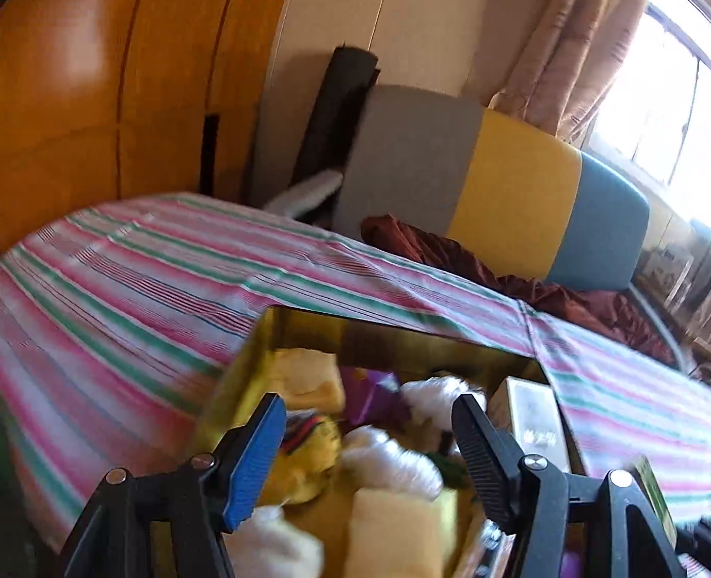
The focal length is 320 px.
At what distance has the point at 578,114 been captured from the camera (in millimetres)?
805

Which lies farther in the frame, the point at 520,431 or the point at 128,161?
the point at 128,161

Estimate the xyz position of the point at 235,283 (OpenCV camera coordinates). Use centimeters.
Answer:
(-14.9, -0.9, 37.5)

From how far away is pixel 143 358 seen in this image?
248 mm

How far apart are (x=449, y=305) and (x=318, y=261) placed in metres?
0.194

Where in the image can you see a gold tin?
(298,324)

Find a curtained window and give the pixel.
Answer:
(684,98)

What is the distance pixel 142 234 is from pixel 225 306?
10.13 inches

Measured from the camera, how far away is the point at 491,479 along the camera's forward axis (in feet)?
0.226

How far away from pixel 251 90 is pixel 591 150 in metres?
1.437

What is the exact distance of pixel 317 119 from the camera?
100.9cm

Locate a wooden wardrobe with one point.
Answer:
(91, 107)

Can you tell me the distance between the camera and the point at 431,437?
0.222 m

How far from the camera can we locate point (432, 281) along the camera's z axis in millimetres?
473

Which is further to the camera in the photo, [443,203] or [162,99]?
[443,203]

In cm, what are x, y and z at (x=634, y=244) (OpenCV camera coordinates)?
(101.9, -18.9, 82.0)

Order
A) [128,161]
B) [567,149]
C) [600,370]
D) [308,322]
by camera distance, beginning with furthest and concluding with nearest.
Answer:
1. [567,149]
2. [128,161]
3. [600,370]
4. [308,322]

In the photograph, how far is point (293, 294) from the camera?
37.8 cm

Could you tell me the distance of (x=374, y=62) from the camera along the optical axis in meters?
0.960

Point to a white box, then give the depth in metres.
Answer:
(530, 412), 0.211 metres

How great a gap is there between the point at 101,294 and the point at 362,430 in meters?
0.349
